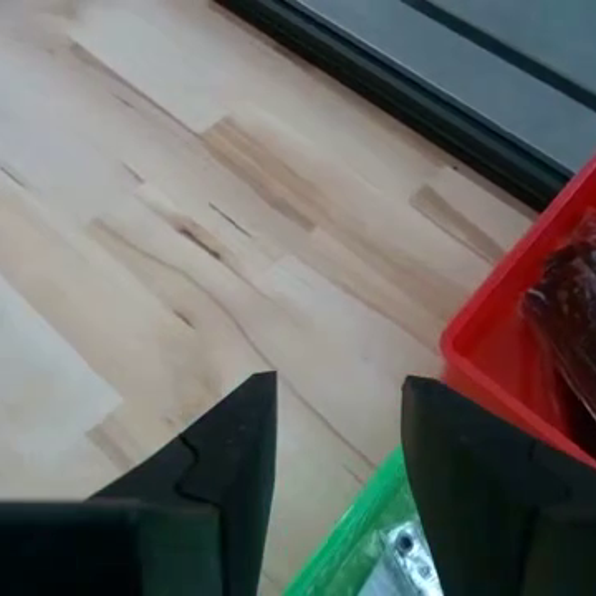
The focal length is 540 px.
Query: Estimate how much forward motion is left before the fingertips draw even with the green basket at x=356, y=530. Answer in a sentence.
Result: I'd say 3.4 centimetres.
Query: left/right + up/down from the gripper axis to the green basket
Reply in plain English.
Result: 1.1 centimetres to the right and 6.9 centimetres down, then it's aligned.
